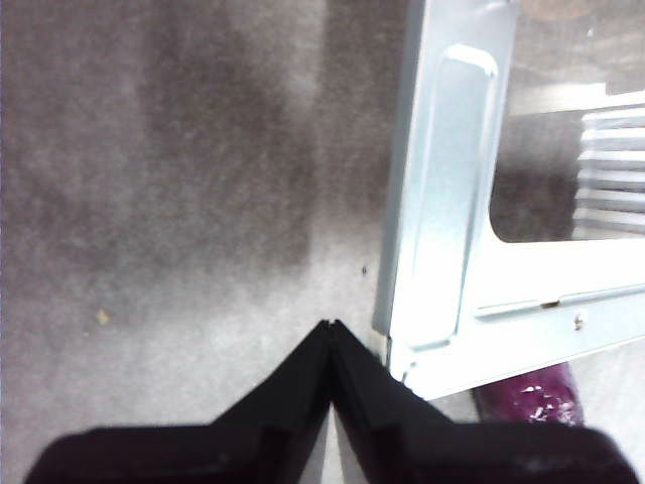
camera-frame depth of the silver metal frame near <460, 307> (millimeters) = 114
